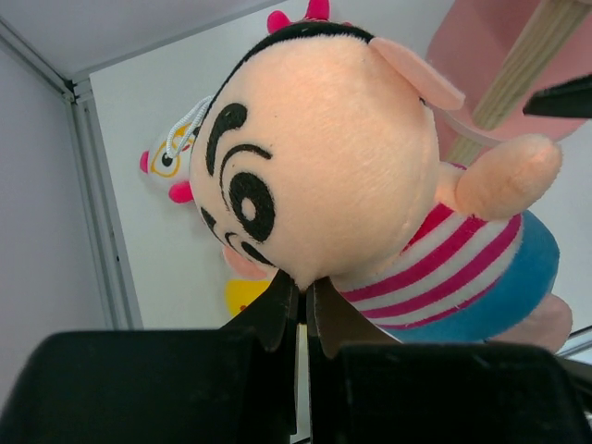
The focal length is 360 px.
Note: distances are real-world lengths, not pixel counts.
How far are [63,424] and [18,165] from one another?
626mm

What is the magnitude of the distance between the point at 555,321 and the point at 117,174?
0.630 m

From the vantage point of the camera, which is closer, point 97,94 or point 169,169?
point 169,169

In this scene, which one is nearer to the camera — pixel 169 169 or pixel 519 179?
pixel 519 179

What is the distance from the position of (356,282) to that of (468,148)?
12.72 inches

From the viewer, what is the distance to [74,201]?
606 mm

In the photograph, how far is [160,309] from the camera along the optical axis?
0.529 m

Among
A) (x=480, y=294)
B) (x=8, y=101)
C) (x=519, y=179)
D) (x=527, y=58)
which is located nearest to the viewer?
(x=519, y=179)

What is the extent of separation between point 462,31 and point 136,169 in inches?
20.24

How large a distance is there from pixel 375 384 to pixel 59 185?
68.7 centimetres

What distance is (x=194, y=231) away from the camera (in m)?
0.559

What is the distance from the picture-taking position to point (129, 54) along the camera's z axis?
26.90 inches

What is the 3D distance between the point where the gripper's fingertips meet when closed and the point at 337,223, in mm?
51

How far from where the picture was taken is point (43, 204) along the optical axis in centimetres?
52.9

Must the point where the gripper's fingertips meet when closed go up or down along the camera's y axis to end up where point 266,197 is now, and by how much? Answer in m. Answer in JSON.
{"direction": "up", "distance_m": 0.026}

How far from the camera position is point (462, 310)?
0.134 meters

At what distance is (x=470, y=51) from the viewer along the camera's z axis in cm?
38.1

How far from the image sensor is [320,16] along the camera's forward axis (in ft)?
1.943

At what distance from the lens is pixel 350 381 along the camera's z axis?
32 millimetres

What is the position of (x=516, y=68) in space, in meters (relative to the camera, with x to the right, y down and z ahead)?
(0.168, -0.120, 0.278)

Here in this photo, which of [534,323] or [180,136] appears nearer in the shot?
[534,323]

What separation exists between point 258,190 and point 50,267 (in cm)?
51.9

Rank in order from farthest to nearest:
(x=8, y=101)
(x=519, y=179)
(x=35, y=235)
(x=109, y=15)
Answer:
(x=109, y=15), (x=8, y=101), (x=35, y=235), (x=519, y=179)

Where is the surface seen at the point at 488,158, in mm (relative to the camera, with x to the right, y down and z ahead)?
(61, -21, 117)

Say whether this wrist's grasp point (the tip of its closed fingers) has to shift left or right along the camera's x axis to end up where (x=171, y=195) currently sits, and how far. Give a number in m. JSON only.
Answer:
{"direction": "left", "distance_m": 0.182}

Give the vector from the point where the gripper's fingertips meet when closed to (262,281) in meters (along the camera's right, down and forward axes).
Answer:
(-0.048, 0.053, 0.294)

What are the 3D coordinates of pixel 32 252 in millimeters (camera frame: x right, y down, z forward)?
(-357, 41, 476)
